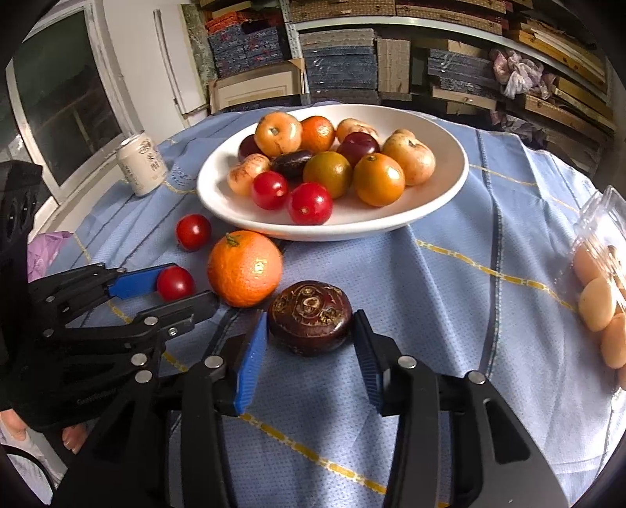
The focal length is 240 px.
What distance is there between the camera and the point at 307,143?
216mm

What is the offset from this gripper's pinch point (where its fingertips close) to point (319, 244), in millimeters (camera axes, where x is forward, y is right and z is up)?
(39, 6, 45)

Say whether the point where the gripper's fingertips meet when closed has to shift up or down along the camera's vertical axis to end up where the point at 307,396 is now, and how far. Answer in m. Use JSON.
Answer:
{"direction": "down", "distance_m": 0.033}

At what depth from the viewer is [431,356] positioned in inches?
4.06

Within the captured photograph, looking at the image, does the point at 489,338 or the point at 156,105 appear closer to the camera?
the point at 489,338

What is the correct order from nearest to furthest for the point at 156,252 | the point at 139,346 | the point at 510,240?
1. the point at 139,346
2. the point at 510,240
3. the point at 156,252

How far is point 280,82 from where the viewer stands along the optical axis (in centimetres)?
104.4

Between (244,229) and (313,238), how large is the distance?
0.143ft

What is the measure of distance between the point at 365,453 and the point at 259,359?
6.8 cm

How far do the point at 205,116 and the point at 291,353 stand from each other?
1704 millimetres

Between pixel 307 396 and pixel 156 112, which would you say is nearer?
pixel 307 396

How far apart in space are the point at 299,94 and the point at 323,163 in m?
1.216

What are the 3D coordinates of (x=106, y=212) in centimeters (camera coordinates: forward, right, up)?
(29.6, -34.6, 7.5)

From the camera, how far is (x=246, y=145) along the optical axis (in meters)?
0.218

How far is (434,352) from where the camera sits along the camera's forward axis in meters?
0.103

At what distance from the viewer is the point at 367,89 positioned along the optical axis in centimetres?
102.0

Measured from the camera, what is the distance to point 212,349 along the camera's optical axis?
0.419ft

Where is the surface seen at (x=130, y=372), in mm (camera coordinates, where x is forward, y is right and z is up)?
(63, -66, -43)

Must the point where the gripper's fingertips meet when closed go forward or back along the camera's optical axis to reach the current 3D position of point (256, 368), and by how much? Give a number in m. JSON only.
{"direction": "back", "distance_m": 0.039}

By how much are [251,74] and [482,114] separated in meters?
1.287

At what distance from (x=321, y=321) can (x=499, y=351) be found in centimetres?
10.5

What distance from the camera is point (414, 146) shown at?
0.540 ft

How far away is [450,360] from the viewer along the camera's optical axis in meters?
0.096

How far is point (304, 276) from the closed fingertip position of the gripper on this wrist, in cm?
3.5

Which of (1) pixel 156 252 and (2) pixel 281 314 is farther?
(1) pixel 156 252

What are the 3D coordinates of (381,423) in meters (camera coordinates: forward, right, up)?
(0.090, 0.034, -0.079)

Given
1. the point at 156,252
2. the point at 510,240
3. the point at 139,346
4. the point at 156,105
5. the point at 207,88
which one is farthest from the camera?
the point at 207,88
